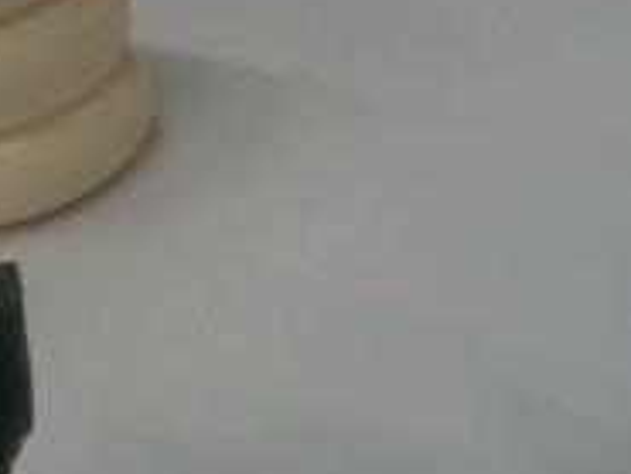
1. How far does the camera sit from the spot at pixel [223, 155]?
about 25.8 centimetres
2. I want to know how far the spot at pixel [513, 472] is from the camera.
about 15.8 centimetres
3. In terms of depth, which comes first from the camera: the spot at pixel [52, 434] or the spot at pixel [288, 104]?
the spot at pixel [52, 434]
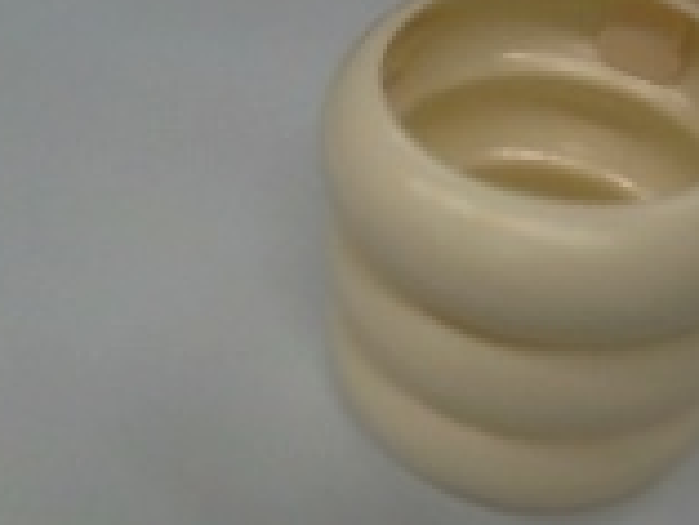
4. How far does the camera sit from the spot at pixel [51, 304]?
about 28.8 centimetres
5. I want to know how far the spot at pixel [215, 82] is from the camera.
about 35.9 centimetres
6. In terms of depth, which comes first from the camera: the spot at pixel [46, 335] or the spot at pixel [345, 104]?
the spot at pixel [345, 104]
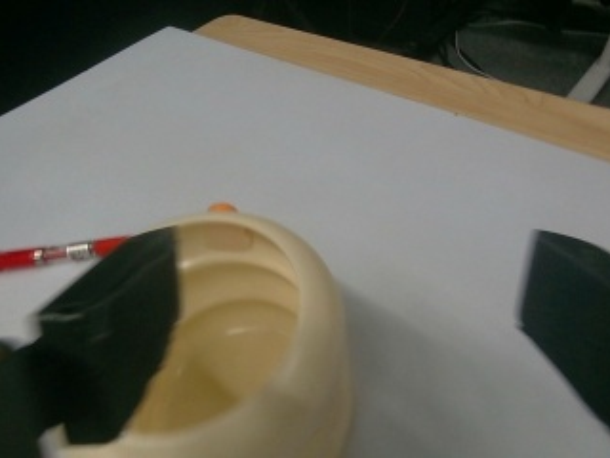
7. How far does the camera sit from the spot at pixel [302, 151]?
about 33.6 centimetres
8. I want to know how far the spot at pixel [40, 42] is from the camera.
about 53.5 centimetres
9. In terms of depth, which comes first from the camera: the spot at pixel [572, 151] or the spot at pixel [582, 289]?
the spot at pixel [582, 289]
